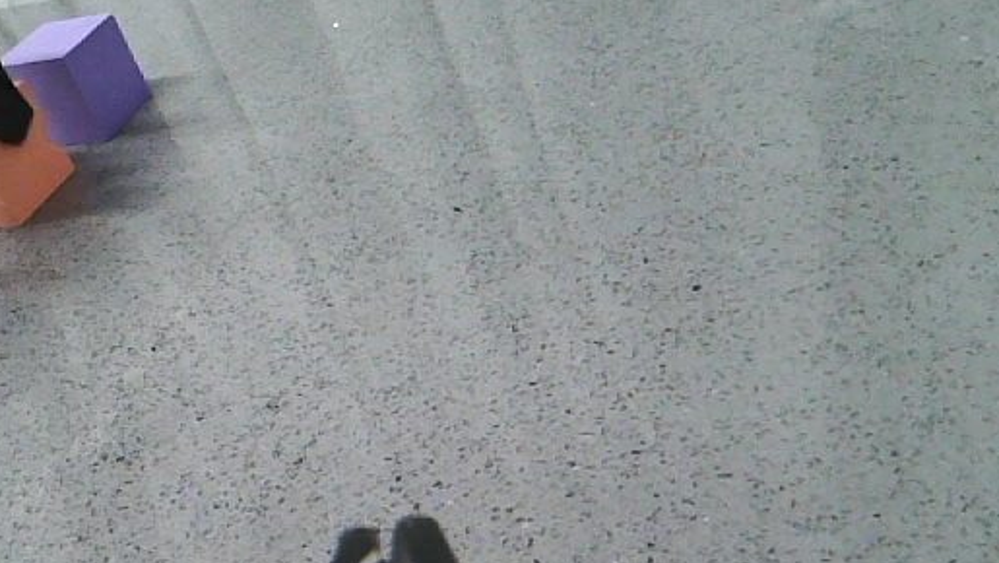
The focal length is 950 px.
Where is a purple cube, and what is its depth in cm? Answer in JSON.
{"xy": [78, 65], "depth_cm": 59.2}
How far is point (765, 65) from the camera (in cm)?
45.9
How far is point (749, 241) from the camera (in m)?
0.37
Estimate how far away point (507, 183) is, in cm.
44.8
